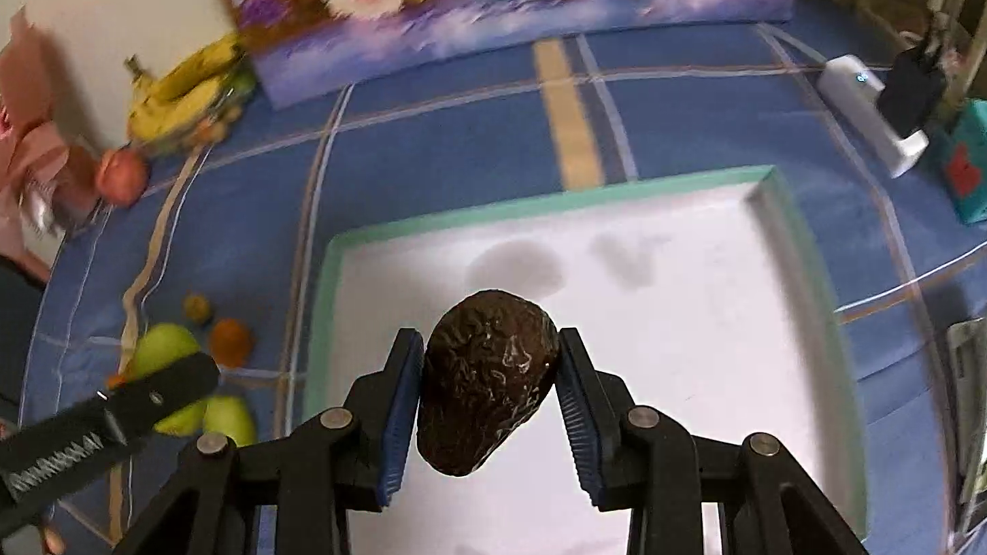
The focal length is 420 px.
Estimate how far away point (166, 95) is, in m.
0.400
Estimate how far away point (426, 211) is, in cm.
28.7
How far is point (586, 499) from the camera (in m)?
0.176
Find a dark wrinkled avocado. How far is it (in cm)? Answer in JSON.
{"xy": [491, 353], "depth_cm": 9.9}
